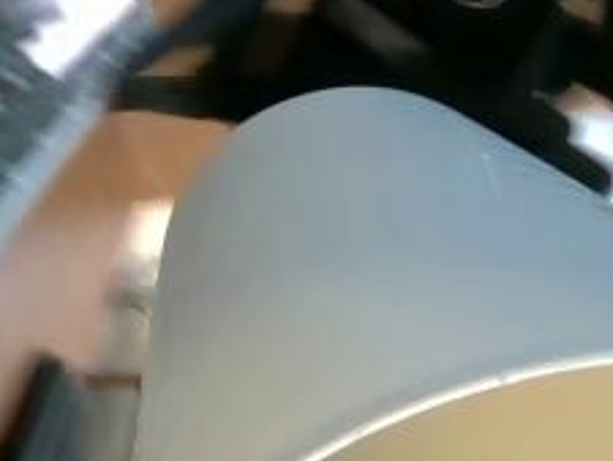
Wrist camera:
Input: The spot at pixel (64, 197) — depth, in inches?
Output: I'd say 30in.
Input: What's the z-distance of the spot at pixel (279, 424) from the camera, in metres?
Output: 0.08m from the camera.
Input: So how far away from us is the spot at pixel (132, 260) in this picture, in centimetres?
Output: 90cm.
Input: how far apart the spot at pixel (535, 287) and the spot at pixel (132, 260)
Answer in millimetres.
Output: Estimated: 840mm.
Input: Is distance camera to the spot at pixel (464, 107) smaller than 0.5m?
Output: Yes.
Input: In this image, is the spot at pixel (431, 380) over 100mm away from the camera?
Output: No.
